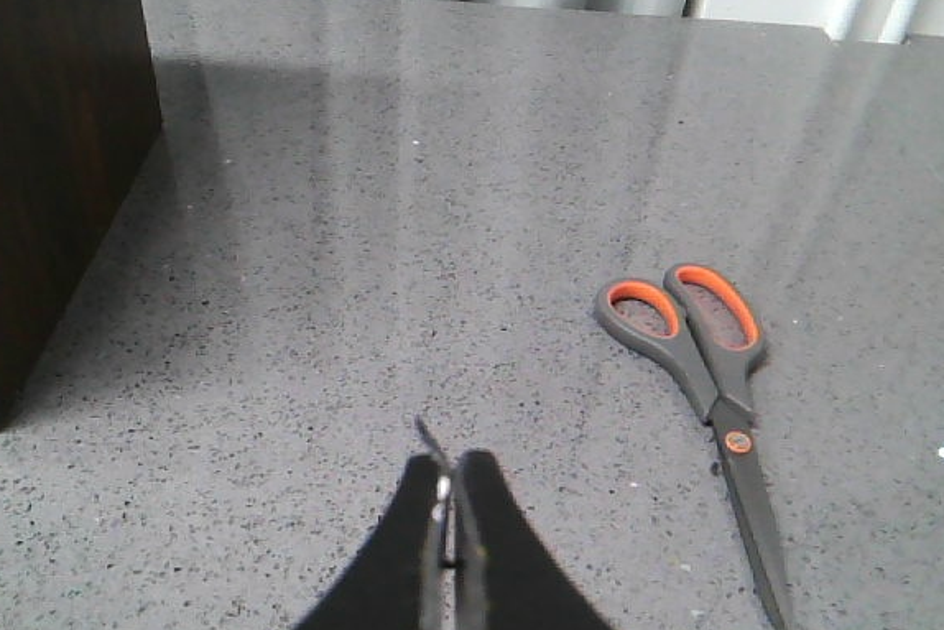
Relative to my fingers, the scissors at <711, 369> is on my right.
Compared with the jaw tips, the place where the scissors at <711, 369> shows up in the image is higher.
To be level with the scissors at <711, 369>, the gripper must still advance 23.7 centimetres.
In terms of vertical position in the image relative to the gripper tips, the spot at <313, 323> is further up.
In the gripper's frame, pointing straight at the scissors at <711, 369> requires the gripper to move down.
